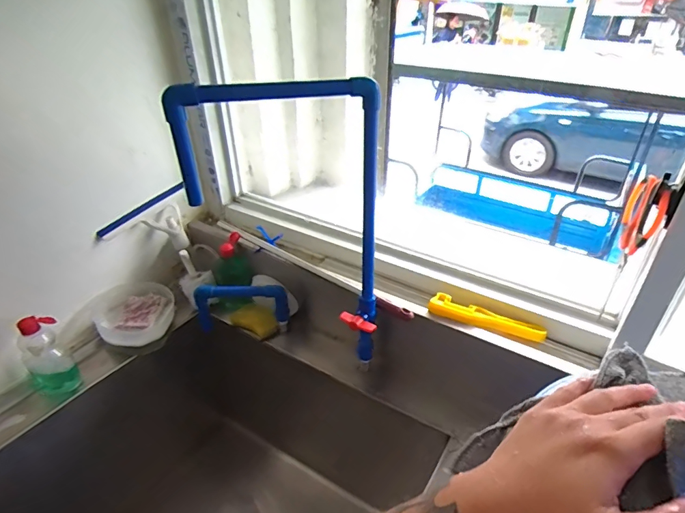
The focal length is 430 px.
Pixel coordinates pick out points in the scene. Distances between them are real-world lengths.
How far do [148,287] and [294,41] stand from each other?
25.56 inches

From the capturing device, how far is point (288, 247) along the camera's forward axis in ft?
3.157

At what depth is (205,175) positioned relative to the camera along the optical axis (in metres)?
0.994

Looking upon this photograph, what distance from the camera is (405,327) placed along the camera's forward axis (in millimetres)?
888

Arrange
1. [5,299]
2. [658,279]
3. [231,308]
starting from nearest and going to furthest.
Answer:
[658,279]
[5,299]
[231,308]

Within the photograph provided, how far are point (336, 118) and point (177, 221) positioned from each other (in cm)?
49.6

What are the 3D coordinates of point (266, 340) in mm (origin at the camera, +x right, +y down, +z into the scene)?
(-155, 174, 895)

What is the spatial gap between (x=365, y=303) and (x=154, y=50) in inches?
27.26

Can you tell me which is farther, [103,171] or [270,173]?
[270,173]

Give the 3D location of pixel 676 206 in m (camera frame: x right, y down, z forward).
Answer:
(0.407, -0.061, 0.488)

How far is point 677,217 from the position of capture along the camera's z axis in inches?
19.29

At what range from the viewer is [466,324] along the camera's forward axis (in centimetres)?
70.9

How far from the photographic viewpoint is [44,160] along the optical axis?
785mm

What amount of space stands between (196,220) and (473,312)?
0.674 metres

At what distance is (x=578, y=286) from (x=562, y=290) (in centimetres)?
4.3

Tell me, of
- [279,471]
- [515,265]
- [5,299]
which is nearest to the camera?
[5,299]

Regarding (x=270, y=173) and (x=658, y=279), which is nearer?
(x=658, y=279)

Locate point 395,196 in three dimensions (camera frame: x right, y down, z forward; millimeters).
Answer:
(161, -178, 1266)

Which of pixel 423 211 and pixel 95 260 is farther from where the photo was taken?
pixel 423 211

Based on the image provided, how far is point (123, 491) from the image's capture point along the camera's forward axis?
0.953m

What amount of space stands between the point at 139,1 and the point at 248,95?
55.0 cm

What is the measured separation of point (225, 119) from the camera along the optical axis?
0.930 m

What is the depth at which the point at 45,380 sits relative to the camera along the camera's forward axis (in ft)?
2.512
